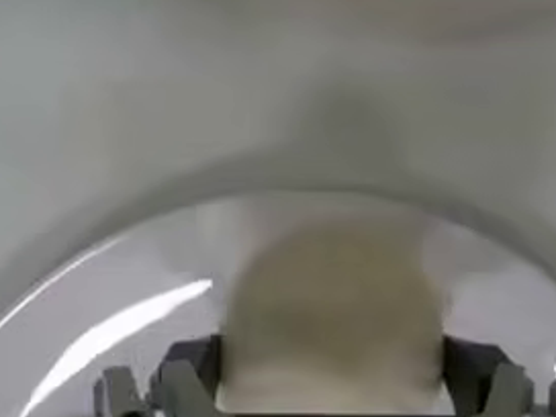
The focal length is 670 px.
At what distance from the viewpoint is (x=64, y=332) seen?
277 mm

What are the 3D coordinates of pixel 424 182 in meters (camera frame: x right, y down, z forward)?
(0.067, -0.012, 0.302)

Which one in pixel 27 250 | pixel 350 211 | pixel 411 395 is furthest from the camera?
pixel 27 250

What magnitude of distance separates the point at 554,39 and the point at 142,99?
0.643 ft

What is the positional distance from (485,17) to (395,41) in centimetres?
4.5

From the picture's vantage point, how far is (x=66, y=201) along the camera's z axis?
0.988ft

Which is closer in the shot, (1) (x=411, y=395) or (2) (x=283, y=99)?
(1) (x=411, y=395)

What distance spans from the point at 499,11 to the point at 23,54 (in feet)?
0.74

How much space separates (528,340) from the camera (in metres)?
0.28

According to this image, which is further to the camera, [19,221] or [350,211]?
[19,221]

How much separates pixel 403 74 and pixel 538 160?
74mm

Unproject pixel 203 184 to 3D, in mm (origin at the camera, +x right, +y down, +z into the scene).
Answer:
(-33, -11, 302)

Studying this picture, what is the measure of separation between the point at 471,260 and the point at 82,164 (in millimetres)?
175

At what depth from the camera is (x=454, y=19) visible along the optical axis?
1.024ft

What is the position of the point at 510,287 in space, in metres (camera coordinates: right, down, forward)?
(0.097, 0.033, 0.277)

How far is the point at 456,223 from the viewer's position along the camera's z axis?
0.983 ft

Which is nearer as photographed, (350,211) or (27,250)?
(350,211)

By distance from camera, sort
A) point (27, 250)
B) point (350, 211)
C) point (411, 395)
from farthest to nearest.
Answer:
point (27, 250)
point (350, 211)
point (411, 395)

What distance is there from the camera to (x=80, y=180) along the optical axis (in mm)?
303

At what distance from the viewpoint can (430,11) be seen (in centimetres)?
31.2

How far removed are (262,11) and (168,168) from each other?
8.6 cm

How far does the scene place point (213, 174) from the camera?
0.30 metres

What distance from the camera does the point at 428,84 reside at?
308 mm
